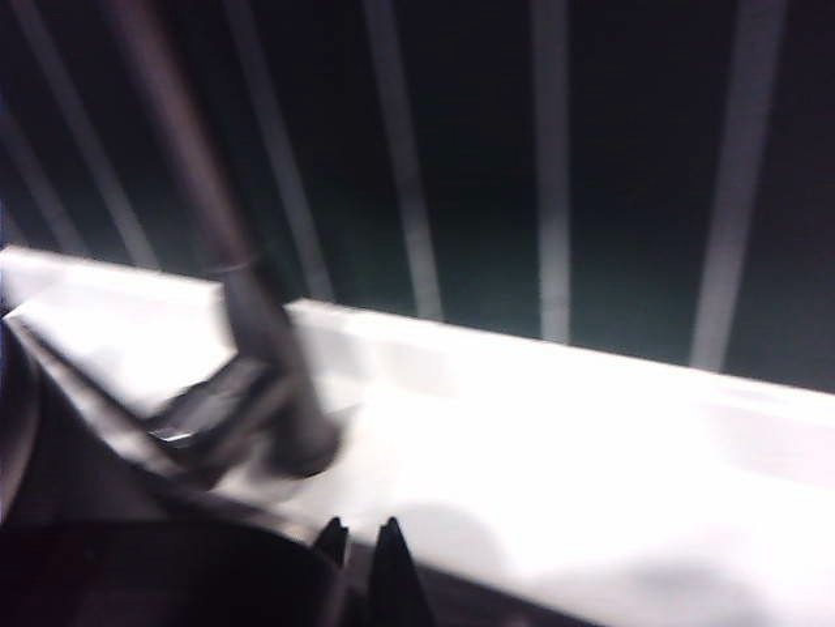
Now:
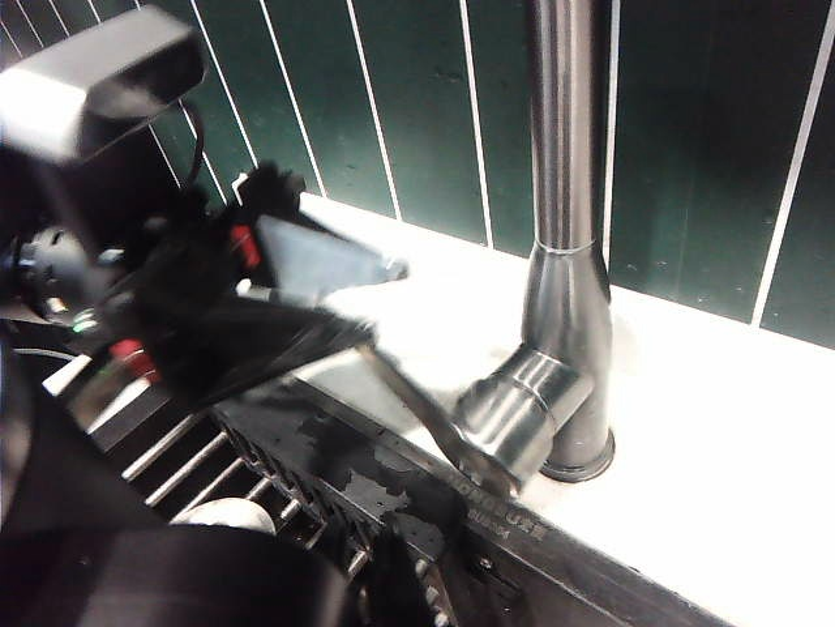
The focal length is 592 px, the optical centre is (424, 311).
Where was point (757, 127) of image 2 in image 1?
[379, 164]
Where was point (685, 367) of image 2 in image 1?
[396, 366]
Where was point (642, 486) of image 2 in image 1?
[363, 469]
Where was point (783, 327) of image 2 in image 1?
[448, 319]
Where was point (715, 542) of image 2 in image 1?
[415, 501]
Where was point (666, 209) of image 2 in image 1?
[345, 235]
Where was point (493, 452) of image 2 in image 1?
[186, 445]
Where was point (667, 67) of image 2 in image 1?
[309, 123]
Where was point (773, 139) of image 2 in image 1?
[391, 172]
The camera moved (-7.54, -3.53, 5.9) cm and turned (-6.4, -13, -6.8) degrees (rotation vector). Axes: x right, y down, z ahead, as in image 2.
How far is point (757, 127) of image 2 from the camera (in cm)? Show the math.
In image 1: (379, 164)
Lens distortion: small
Corrected for the turn = (379, 164) rotated by (6.4, 13, 6.8) degrees = (538, 93)
Disparity in x = 538 - 757 = -219 px
Pixels from centre = 538 - 424 = 114 px
Depth = (focal length * move right - pixels from centre * move ahead) / disparity = (592 * (-7.54) - 114 * 5.9) / (-219) = (-4463.68 - 672.6) / (-219) = -5136.28 / (-219) = 23.5 cm
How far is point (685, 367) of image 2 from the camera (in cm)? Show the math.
In image 1: (396, 366)
Lens distortion: small
Corrected for the turn = (396, 366) rotated by (6.4, 13, 6.8) degrees = (529, 304)
Disparity in x = 529 - 685 = -156 px
Pixels from centre = 529 - 424 = 105 px
Depth = (focal length * move right - pixels from centre * move ahead) / disparity = (592 * (-7.54) - 105 * 5.9) / (-156) = (-4463.68 - 619.5) / (-156) = -5083.18 / (-156) = 32.6 cm
